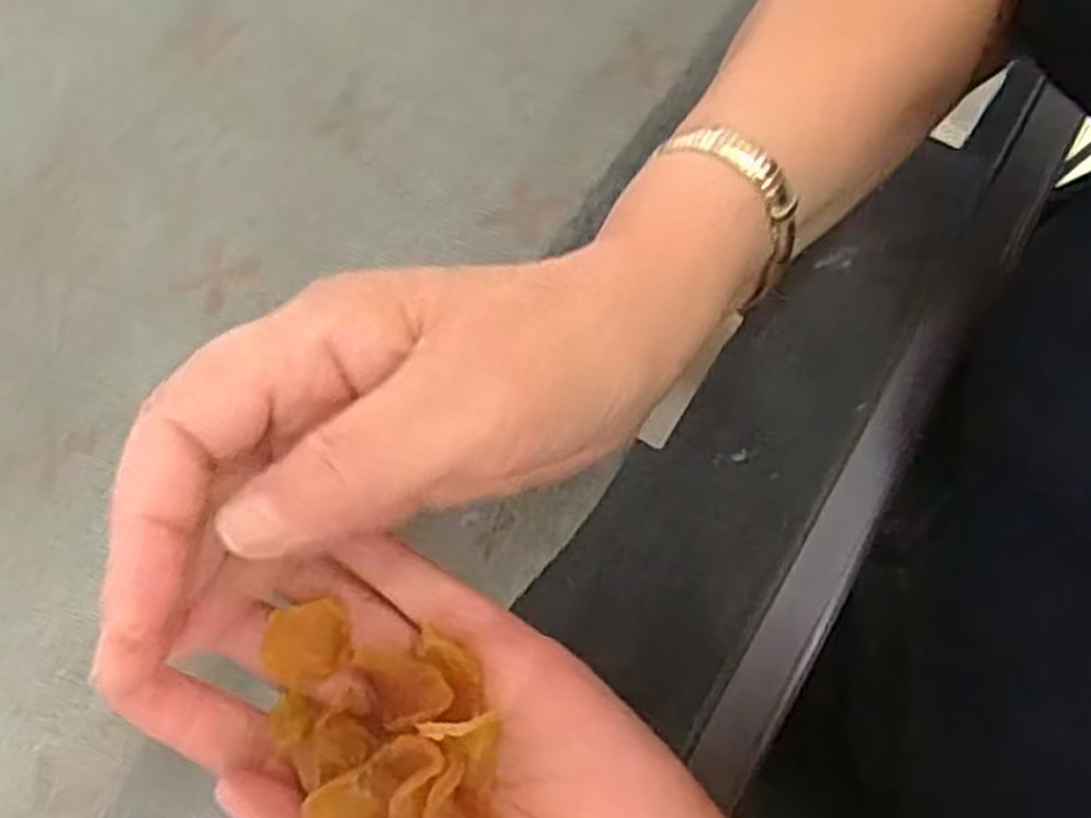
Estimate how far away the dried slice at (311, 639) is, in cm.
25.9
